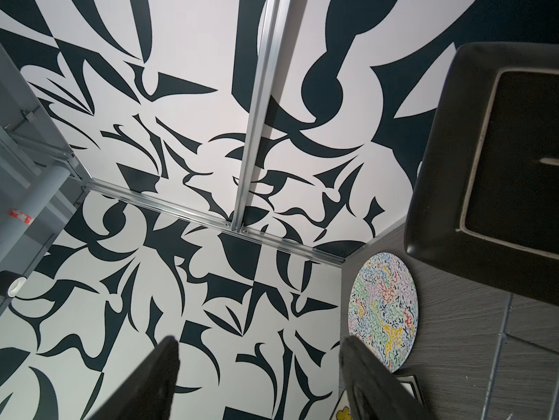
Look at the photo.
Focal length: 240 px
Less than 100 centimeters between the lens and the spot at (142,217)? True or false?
True
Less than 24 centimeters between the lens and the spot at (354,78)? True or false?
False
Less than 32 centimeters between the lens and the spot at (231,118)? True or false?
False
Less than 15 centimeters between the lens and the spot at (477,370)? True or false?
False
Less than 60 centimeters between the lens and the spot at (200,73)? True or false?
True
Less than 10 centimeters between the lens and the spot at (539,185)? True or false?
False
